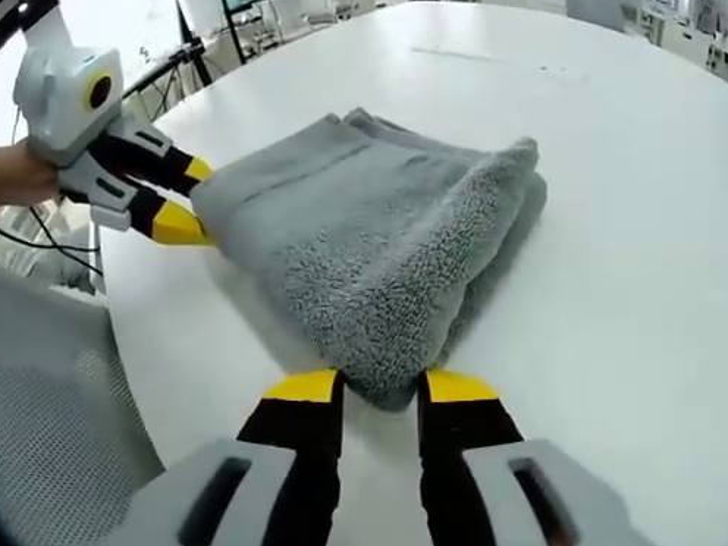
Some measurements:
How far does the camera sit from point (x=383, y=251)? Looks like 5.6 inches.
Please report the distance between the lens and point (x=523, y=34). Approximately 16.6 inches.
What distance is point (x=573, y=163) from the camera at? About 8.1 inches.
dist point (x=523, y=34) to point (x=435, y=272)? About 24.7 inches, straight-line.
